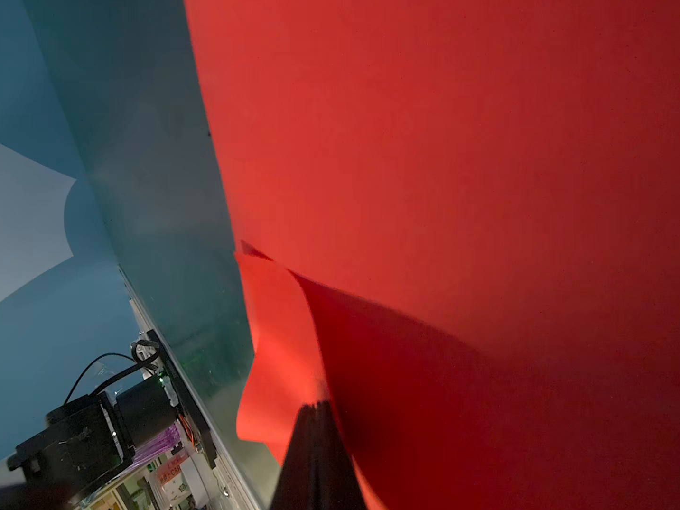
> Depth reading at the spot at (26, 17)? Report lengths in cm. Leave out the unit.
38.8
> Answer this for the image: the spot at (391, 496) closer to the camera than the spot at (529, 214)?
no
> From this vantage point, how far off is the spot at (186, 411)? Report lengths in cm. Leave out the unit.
35.6
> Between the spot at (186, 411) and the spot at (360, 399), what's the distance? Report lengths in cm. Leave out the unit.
35.4
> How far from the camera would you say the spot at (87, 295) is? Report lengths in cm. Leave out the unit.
57.8
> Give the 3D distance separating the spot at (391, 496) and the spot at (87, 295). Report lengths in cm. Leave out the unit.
70.4
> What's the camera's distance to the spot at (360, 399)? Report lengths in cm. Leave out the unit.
8.2
